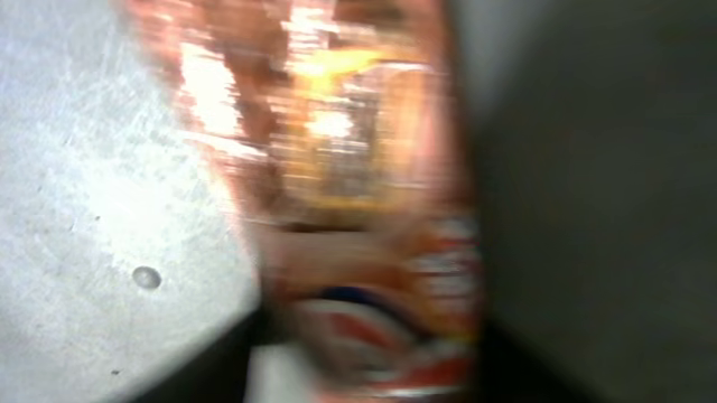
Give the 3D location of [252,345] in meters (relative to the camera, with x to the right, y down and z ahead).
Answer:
(-0.026, 0.034, 0.085)

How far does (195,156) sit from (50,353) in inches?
3.13

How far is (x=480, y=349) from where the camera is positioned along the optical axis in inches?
3.04

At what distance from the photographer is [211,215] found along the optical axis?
0.085 m

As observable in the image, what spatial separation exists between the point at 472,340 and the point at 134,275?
0.278 ft

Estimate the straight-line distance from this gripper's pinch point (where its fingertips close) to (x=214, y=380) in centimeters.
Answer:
3.9

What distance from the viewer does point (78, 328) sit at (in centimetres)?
10.0

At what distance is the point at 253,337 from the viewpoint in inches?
3.46

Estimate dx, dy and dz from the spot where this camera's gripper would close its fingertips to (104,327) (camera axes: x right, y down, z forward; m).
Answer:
(-0.070, 0.001, 0.005)

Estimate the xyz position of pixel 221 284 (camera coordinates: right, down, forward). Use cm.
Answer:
(-3.6, 2.1, 9.4)

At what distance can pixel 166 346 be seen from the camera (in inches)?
4.03

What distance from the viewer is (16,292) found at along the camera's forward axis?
0.312 ft

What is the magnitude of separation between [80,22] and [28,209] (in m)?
0.047

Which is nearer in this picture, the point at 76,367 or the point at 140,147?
the point at 140,147

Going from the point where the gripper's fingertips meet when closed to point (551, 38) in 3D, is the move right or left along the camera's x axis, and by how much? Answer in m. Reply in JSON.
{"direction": "right", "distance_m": 0.044}

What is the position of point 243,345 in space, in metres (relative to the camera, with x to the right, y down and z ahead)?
(-0.026, 0.032, 0.080)

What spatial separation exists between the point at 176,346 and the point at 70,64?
0.247ft

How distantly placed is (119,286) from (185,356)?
2.7 cm

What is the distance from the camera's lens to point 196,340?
101 mm

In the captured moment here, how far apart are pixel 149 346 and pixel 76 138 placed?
6.0 cm

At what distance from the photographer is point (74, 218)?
0.284 ft

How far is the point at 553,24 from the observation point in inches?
3.14

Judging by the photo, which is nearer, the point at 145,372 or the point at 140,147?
the point at 140,147
